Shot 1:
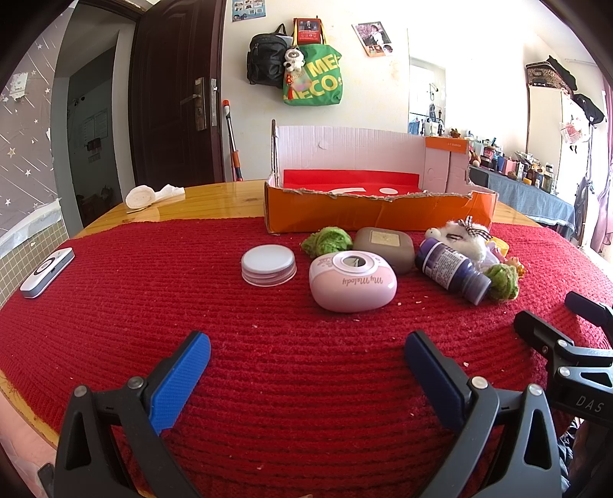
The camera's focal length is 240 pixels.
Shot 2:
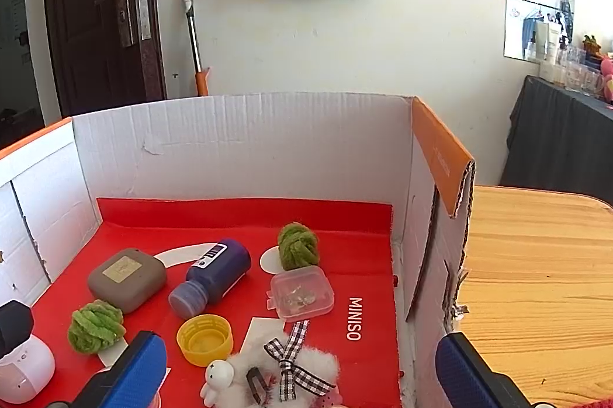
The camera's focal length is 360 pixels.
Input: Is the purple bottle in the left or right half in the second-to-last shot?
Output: Right
